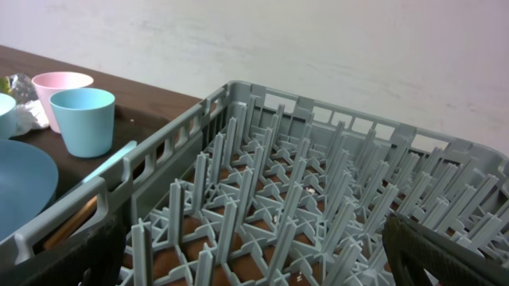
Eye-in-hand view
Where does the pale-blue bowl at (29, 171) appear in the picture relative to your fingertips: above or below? above
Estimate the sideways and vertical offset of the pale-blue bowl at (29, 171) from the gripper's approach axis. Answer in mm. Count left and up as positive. (256, -81)
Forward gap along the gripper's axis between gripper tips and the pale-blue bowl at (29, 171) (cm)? 17.8
